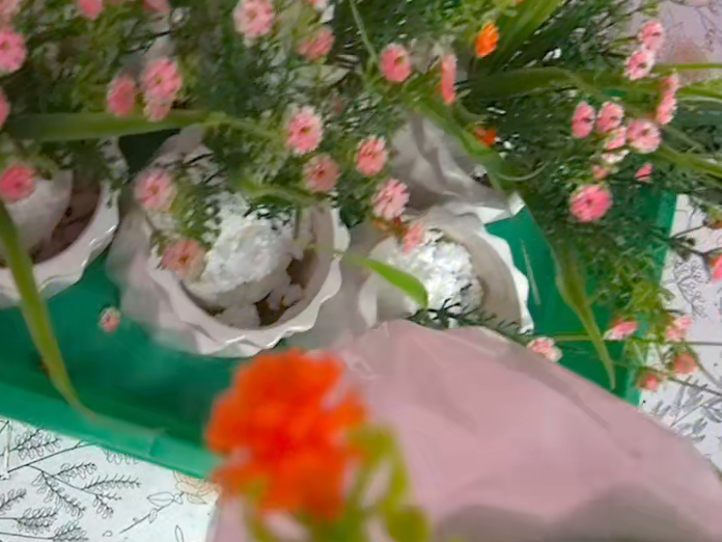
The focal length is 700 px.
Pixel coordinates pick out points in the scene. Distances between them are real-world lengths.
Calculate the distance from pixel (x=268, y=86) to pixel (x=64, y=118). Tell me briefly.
Best guess: 60 mm.
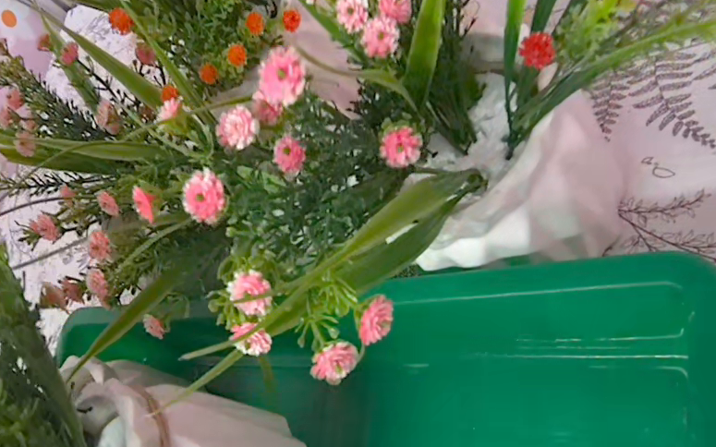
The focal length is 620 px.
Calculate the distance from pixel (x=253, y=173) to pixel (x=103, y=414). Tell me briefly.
Best guess: 94 mm.
